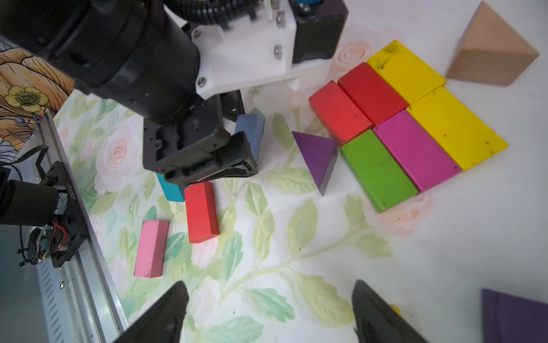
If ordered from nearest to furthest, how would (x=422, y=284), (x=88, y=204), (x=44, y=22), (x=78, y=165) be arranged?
(x=44, y=22) < (x=422, y=284) < (x=88, y=204) < (x=78, y=165)

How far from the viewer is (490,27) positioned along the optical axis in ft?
0.448

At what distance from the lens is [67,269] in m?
0.287

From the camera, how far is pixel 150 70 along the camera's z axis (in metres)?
0.102

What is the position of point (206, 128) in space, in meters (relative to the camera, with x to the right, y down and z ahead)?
(-0.038, -0.028, 0.116)

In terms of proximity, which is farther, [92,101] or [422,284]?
[92,101]

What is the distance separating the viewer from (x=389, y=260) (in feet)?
0.485

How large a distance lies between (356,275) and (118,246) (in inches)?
11.64

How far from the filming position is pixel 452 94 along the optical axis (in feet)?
0.482

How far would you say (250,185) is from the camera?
0.687 feet

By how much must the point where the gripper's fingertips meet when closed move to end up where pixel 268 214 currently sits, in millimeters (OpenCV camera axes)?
(-1, -17, 99)

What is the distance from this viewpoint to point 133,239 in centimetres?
25.5

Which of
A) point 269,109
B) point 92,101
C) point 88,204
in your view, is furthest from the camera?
point 92,101

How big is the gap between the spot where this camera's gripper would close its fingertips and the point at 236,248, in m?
0.109

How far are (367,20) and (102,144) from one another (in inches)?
17.12

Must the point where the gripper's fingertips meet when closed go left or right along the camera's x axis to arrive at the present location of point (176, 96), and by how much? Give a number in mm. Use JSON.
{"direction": "left", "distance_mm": 57}

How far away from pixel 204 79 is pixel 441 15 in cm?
22.6

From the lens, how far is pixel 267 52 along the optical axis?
0.112 metres

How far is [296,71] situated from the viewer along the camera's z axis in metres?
0.120

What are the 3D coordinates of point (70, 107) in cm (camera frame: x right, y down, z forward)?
(-44.2, -15.0, 42.7)

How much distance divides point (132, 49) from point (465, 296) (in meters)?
0.240

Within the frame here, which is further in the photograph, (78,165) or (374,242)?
(78,165)

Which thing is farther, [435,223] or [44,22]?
[435,223]

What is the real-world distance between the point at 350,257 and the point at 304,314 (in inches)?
2.32

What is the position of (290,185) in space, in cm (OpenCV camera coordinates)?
(2.1, 0.7, 19.2)

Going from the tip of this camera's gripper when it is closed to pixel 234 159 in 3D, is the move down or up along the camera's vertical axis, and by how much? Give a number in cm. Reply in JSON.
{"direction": "up", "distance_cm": 6.4}
